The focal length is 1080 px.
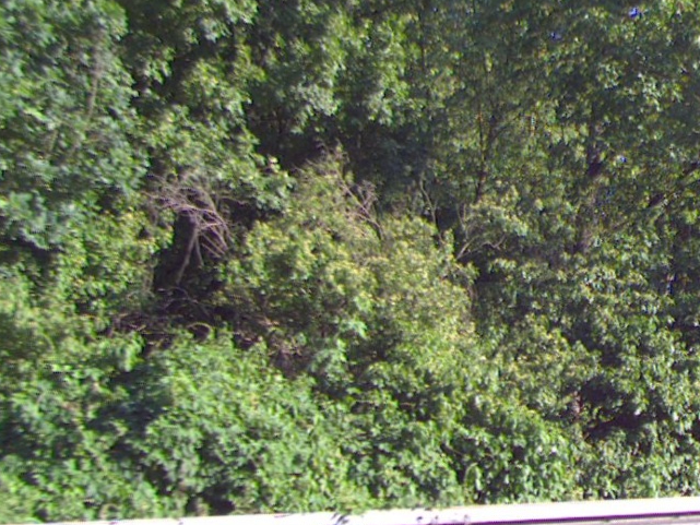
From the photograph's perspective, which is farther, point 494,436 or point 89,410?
point 494,436

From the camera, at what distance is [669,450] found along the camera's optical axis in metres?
10.5

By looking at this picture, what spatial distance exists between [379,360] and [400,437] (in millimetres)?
894

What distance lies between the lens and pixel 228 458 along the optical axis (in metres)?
8.38

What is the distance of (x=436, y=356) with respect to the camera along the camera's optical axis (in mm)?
10236

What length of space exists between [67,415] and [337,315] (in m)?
3.47

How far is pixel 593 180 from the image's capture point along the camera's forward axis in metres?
16.3

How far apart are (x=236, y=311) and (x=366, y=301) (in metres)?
1.31

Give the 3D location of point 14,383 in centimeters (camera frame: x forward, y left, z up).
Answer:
(904, 261, -95)

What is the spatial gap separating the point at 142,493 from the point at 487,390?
345cm

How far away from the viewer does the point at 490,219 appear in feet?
45.9

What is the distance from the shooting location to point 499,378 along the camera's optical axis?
1060cm

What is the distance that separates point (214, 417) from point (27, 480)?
4.46 feet

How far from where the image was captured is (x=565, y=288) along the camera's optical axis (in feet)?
41.8

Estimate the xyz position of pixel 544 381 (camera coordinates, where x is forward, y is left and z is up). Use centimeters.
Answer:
(1041, -189, -110)

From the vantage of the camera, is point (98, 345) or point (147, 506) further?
point (98, 345)

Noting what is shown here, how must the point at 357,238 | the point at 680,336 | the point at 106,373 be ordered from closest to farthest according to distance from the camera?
the point at 106,373, the point at 357,238, the point at 680,336

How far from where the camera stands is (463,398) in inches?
392

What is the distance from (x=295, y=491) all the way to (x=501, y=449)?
197 centimetres

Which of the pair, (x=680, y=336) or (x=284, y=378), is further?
(x=680, y=336)

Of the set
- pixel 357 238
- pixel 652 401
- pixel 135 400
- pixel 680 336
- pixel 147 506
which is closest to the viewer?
pixel 147 506

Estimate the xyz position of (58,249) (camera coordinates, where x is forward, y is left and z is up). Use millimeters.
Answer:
(11025, 2733, 82)

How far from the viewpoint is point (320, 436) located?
347 inches
